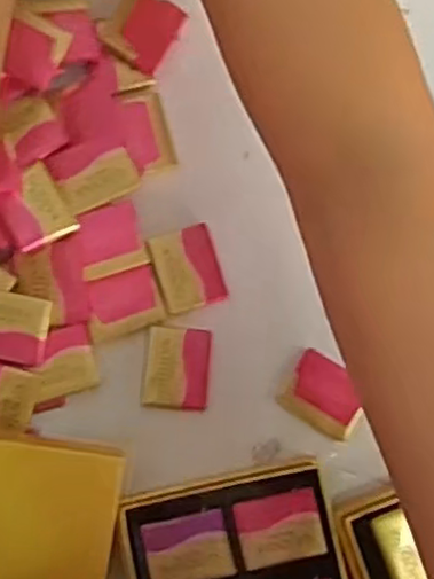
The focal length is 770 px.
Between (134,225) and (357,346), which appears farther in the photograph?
(134,225)

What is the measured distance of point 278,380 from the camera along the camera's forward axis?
0.39m

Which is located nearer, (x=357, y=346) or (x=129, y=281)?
(x=357, y=346)

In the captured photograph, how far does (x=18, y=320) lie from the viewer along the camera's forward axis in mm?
356

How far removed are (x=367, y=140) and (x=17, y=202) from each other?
16.9cm

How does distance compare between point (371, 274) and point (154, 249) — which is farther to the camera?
point (154, 249)

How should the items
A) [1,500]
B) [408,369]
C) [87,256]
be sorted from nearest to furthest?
[408,369] < [1,500] < [87,256]

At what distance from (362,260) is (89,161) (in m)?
0.16

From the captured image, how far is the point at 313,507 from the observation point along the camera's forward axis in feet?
1.16

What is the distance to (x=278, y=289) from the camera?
0.40m

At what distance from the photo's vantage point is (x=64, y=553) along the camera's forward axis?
1.106 ft

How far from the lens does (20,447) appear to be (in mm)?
336

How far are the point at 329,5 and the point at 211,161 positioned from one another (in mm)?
125

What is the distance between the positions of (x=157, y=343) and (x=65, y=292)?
5.1 centimetres

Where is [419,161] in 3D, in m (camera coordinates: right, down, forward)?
(0.069, -0.043, 0.275)

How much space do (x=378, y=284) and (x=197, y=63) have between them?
0.18 m

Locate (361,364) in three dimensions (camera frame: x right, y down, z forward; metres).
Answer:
(0.050, 0.026, 0.274)

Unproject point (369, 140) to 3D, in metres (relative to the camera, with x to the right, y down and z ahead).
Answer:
(0.053, -0.052, 0.282)

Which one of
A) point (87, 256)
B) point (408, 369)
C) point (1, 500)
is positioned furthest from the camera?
point (87, 256)

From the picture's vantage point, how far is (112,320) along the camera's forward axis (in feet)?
1.23

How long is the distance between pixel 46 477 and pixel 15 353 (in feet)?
0.19

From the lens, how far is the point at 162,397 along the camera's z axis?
0.38 meters

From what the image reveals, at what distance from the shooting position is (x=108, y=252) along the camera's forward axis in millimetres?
377
